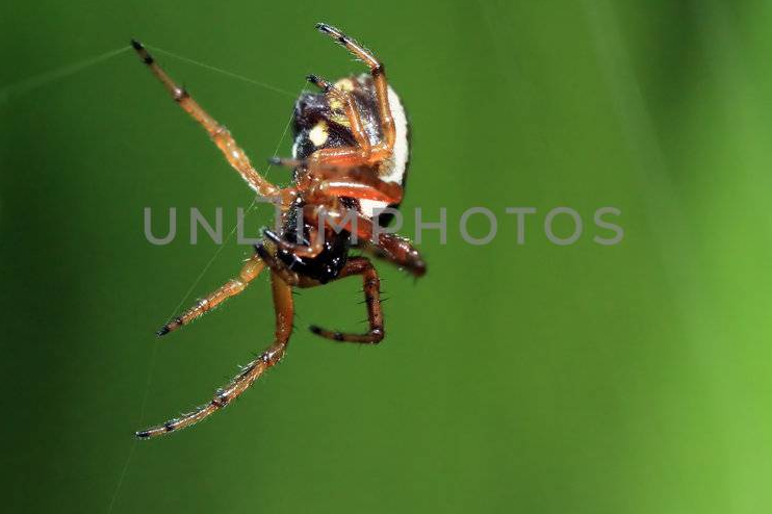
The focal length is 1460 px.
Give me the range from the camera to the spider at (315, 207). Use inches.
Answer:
roughly 1.9in
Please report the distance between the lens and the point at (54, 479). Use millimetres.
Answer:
roughly 44mm
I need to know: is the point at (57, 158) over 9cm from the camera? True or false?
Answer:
false
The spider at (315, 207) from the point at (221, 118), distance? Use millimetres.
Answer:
roughly 5mm
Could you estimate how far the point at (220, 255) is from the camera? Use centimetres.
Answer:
roughly 4.7cm
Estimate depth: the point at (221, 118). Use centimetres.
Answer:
roughly 4.7cm
